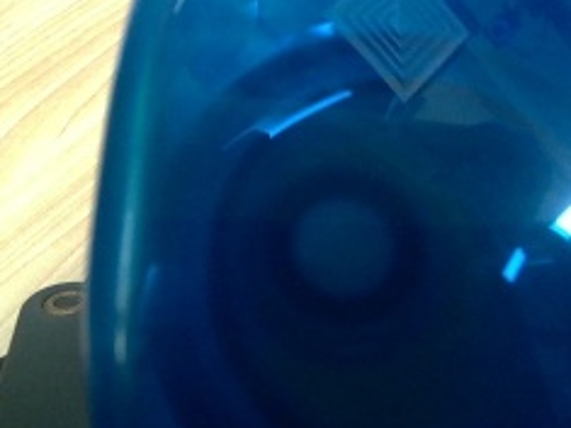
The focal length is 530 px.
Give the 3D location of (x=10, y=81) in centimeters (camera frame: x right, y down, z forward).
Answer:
(-13.8, -6.6, 25.0)

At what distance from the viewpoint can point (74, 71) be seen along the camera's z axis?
25.3cm

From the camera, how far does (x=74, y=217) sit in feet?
0.73

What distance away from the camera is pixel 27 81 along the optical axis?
0.25 m

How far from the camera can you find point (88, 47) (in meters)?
0.26

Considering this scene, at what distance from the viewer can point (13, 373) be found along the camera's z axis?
0.06 metres

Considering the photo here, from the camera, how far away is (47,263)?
0.706 ft

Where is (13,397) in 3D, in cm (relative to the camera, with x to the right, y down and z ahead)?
(-3.1, 2.1, 5.9)

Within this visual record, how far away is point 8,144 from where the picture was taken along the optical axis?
9.32 inches

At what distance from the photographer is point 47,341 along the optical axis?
69mm

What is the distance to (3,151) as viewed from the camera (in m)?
0.23

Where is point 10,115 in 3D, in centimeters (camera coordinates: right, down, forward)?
(-13.3, -4.8, 24.3)
